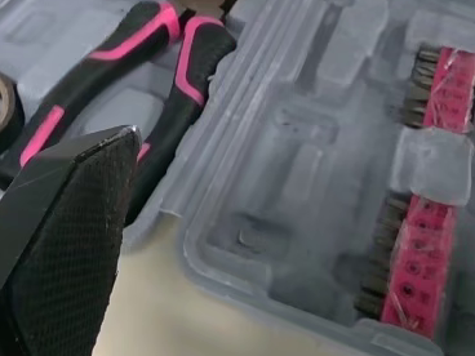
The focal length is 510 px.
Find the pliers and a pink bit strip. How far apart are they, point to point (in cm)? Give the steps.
Pliers: pixel (192, 14), depth ~ 23.1 cm
Pink bit strip: pixel (40, 137), depth ~ 18.4 cm
Difference in the image plane ~ 7.1 cm
Depth difference = 23.1 - 18.4 = 4.7 cm
Straight-line distance = sqrt(difference in the image plane**2 + depth difference**2) = sqrt(7.1**2 + 4.7**2) = 8.5 cm
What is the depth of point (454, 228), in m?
0.18
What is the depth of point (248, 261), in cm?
16.1
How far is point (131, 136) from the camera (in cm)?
9.8
